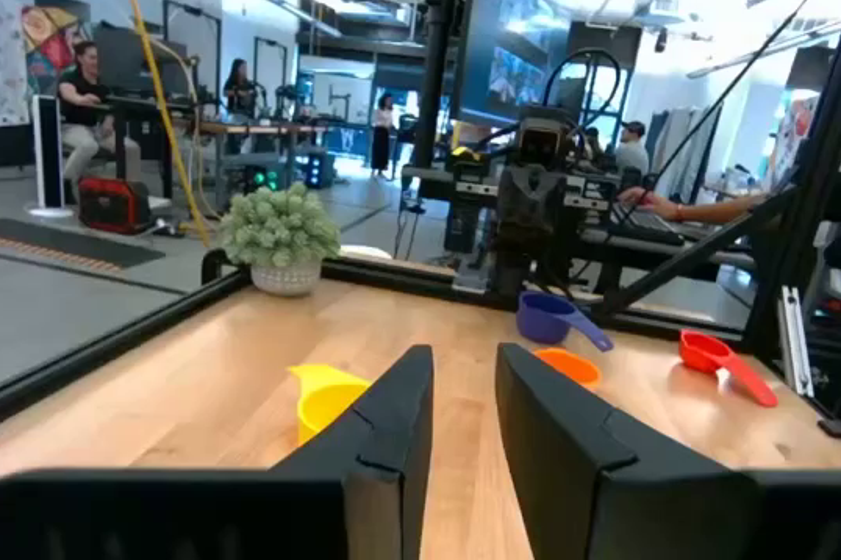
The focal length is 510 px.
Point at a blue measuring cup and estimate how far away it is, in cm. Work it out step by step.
Position in the image: (549, 315)
Opposite edges: (516, 313), (598, 327)
Apparent size = √((598 - 516)² + (327 - 313)²) = 83 px
Physical size ≈ 10.5 cm
Distance from the camera = focal length · physical size / apparent size = 510 · 10.5 / 83 = 64.5 cm
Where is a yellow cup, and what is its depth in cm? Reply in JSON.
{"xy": [333, 388], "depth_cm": 39.5}
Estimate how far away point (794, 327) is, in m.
0.658
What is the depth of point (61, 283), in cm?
275.1
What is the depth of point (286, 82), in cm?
527.6
